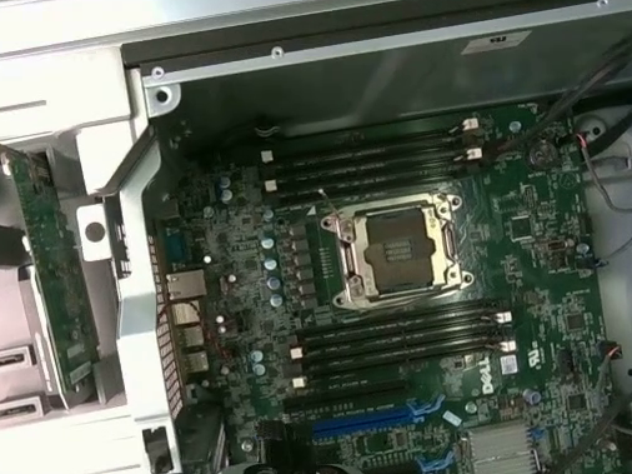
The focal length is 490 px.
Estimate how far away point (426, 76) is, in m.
0.279
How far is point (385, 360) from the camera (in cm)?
35.4
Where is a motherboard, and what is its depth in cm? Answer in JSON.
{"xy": [382, 288], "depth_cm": 35.2}
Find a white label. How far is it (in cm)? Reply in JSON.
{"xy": [507, 362], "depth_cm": 35.8}
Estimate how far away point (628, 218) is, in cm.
36.8
